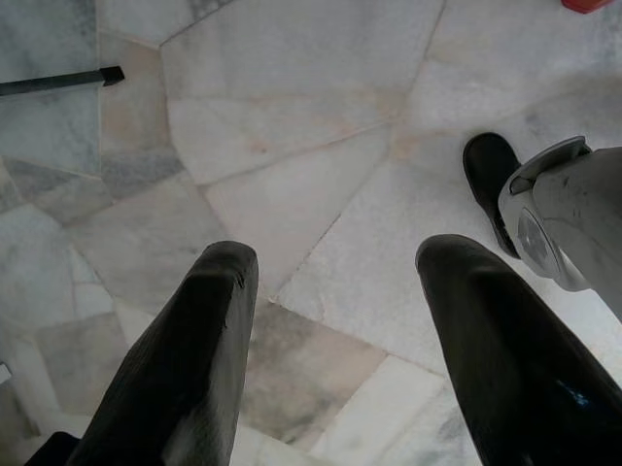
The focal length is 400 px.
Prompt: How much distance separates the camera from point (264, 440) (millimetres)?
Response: 846

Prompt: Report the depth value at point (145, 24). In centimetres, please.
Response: 63.4

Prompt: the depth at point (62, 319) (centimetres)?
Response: 89.3

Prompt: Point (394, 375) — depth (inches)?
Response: 28.5

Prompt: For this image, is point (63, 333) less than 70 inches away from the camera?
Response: Yep.

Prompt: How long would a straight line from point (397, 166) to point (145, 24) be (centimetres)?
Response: 46.5

